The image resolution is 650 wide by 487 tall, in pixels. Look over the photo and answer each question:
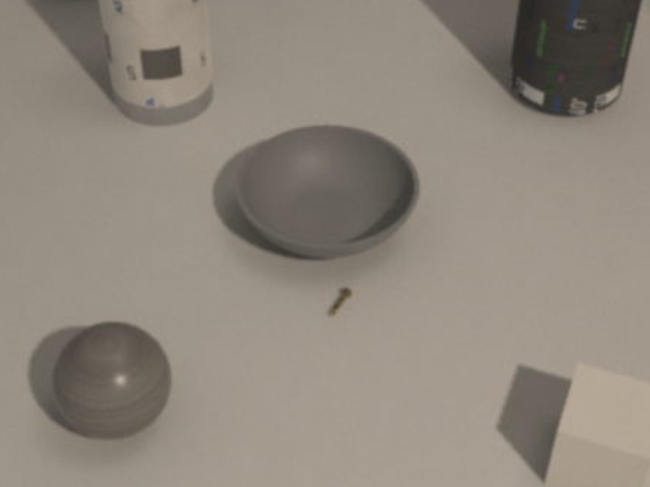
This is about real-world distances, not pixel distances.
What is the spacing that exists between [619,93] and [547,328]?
0.208 m

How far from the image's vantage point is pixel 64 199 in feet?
2.289

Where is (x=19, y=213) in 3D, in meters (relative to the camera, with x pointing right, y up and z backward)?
(-0.179, 0.018, -0.689)

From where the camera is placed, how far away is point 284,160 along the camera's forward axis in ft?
2.289

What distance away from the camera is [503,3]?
2.780ft

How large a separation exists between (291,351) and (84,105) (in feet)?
0.816

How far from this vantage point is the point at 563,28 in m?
0.704

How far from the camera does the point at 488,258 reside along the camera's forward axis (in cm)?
66.4

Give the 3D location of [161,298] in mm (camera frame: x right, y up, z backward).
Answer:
(-89, -30, -642)

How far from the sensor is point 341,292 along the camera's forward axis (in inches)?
25.27

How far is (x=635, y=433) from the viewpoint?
0.527m

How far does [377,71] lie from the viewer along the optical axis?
2.588 ft

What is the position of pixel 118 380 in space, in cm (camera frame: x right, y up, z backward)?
(-9.4, -6.3, -53.8)

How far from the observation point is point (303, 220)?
26.77 inches

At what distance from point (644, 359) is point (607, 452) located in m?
0.102

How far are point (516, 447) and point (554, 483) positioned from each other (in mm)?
27
